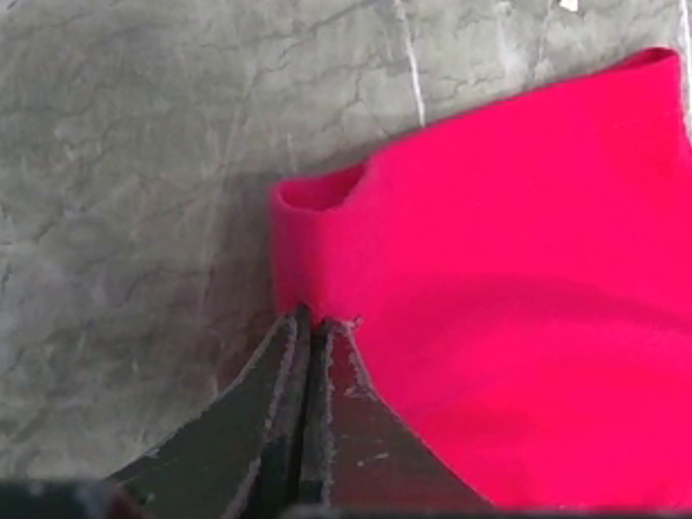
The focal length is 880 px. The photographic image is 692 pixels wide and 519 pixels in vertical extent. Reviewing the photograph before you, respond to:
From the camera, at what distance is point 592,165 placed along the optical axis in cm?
23.4

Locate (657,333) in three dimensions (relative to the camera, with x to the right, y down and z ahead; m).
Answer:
(0.090, 0.021, 0.253)

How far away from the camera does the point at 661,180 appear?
0.817 feet

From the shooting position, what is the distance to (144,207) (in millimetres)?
176

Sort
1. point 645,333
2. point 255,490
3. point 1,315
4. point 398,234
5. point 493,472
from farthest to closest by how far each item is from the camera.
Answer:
point 645,333 > point 493,472 > point 398,234 > point 1,315 > point 255,490

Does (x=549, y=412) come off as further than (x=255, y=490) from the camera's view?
Yes

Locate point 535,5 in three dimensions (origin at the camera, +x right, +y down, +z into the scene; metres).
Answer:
(0.049, -0.065, 0.224)

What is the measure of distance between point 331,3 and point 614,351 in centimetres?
12.4

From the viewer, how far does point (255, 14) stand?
18.4 cm

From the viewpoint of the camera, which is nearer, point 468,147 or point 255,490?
point 255,490

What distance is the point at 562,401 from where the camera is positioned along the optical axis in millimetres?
238

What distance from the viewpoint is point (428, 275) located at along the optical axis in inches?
8.34

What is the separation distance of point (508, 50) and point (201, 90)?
8.4cm

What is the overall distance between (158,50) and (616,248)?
5.43 inches

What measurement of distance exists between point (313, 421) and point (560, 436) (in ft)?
0.51

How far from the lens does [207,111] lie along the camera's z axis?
181mm

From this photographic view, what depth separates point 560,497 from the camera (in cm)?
24.3

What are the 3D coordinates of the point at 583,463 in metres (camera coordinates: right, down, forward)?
(0.066, 0.057, 0.246)

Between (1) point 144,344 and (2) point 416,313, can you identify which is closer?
(1) point 144,344

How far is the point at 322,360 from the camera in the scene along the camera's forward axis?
0.398ft

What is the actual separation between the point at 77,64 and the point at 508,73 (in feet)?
0.35

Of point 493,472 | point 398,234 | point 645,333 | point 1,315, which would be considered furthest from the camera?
point 645,333
